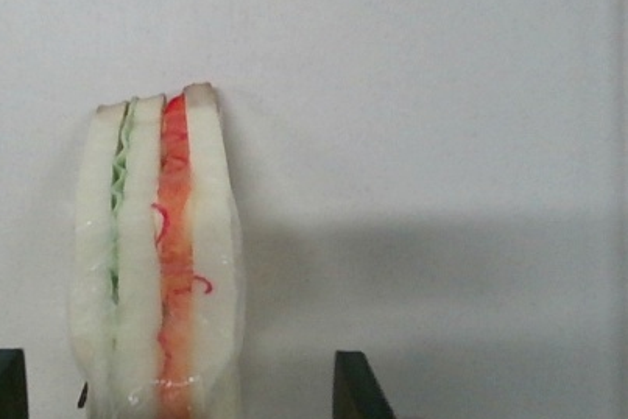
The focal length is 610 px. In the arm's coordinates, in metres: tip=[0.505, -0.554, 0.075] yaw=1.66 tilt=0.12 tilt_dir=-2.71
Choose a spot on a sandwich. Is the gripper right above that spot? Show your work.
Sandwich: pixel (155, 321)
Where the gripper would land: (183, 366)
Error right in the picture ~ -0.008 m
Error up in the picture ~ 0.012 m
Picture right, in the arm's axes = (cos(yaw), sin(yaw)) = (cos(1.66), sin(1.66)) = (-0.089, 0.996)
Picture up, in the arm's axes = (-sin(yaw), cos(yaw)) = (-0.996, -0.089)
Move = error right * picture right + error up * picture up = -0.008 * (-0.089, 0.996) + 0.012 * (-0.996, -0.089) = (-0.011, -0.009) m
New position = tip + move = (0.505, -0.554) + (-0.011, -0.009) = (0.494, -0.563) m
Length of the move = sqrt((-0.011)**2 + (-0.009)**2) = 0.014 m
Lined up (within 0.02 m)? 0.014 < 0.02, so yes
